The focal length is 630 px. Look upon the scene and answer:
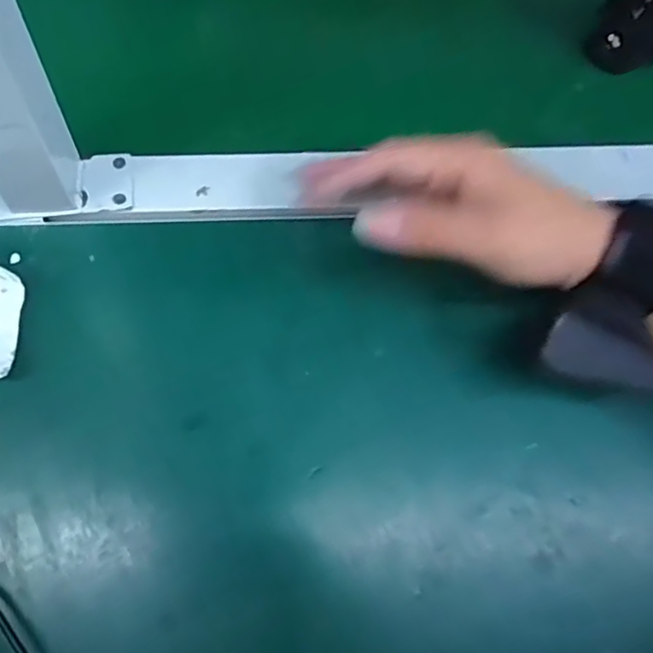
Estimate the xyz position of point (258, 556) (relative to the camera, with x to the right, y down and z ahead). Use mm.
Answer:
(-39, 120, 357)

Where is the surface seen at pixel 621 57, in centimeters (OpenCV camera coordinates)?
(19.7, -18.4, 43.6)

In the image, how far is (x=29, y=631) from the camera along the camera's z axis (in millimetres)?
301

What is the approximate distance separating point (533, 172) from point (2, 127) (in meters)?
0.254

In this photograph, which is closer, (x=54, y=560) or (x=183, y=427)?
(x=54, y=560)

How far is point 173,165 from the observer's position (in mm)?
371

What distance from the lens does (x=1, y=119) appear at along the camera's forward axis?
0.849 feet

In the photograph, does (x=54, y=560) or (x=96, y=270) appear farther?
(x=96, y=270)

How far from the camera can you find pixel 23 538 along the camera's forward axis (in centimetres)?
30.8

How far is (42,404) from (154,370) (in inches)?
2.51

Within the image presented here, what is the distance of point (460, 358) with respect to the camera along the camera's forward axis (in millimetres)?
360

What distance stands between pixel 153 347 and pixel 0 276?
94mm

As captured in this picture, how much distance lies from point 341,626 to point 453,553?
0.229 feet

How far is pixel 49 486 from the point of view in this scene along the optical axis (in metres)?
0.321

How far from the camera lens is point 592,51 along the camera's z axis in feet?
1.475

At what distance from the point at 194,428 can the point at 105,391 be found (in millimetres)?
54

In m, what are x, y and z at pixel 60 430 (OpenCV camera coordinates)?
(-0.145, 0.055, 0.335)

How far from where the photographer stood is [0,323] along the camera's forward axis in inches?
12.55

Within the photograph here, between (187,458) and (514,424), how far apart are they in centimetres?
17.8

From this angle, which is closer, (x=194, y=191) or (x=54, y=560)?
(x=54, y=560)

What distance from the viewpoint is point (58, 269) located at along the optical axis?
1.124 feet
